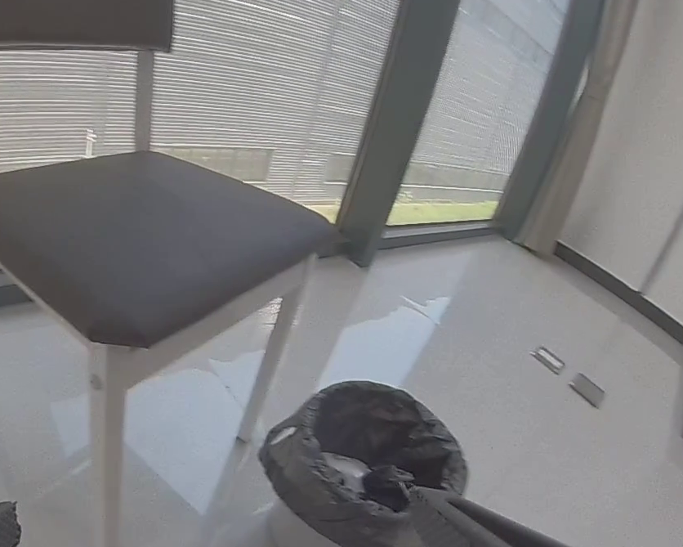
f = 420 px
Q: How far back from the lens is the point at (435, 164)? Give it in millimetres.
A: ~1905 millimetres
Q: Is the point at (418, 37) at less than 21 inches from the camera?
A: Nope
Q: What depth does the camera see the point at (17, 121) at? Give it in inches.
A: ~26.2 inches
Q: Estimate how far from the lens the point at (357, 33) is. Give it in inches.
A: ~48.8 inches
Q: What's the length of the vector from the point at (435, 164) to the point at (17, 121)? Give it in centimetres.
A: ~163.6 centimetres
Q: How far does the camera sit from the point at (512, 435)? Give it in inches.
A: ~41.7 inches
